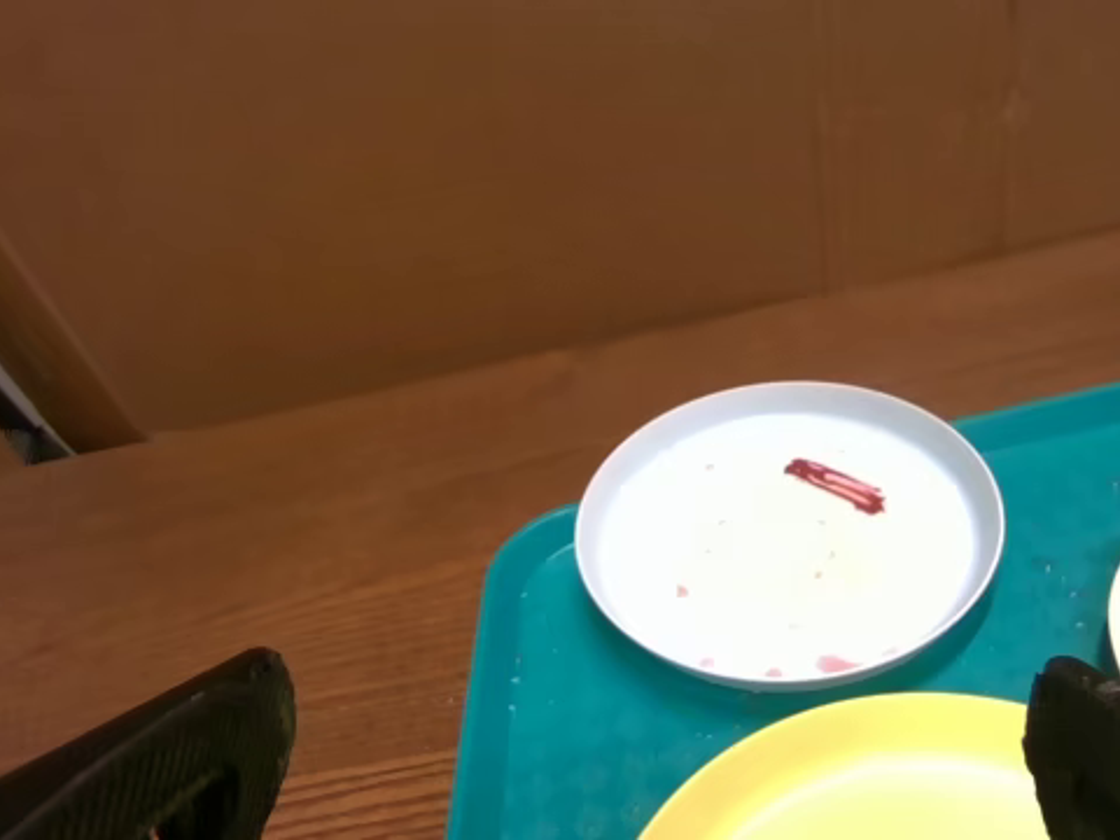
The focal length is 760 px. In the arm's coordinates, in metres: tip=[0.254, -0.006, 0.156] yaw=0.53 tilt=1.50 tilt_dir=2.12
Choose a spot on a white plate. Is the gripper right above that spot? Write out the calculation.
White plate: at (792, 530)
Where the gripper would land: below the image
Offset right in the image ≈ 0.032 m
Offset up in the image ≈ 0.214 m
Image right, in the arm's axes = (cos(yaw), sin(yaw)) = (cos(0.53), sin(0.53)) = (0.863, 0.506)
Image up, in the arm's axes = (-sin(yaw), cos(yaw)) = (-0.506, 0.863)
Move = offset right * image right + offset up * image up = 0.032 * (0.863, 0.506) + 0.214 * (-0.506, 0.863) = (-0.081, 0.201) m
New position = tip + move = (0.254, -0.006) + (-0.081, 0.201) = (0.173, 0.195) m
Distance to move = sqrt((-0.081)^2 + 0.201^2) = 0.217 m
Lined up (within 0.02 m)? 0.217 >= 0.02, so no
